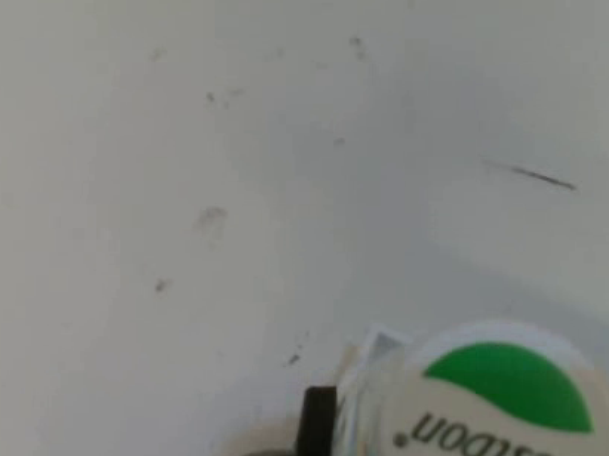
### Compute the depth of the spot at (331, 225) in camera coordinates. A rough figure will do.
0.39 m.

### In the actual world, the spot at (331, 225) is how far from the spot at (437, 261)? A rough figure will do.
0.05 m.

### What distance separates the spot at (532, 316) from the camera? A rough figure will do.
0.36 m.

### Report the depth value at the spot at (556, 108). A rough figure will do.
0.39 m.

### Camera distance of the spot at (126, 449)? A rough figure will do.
0.37 m.

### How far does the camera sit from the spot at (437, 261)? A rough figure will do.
0.38 m.

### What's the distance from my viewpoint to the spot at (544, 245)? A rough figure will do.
0.37 m.

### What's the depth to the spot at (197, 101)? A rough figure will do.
0.42 m.

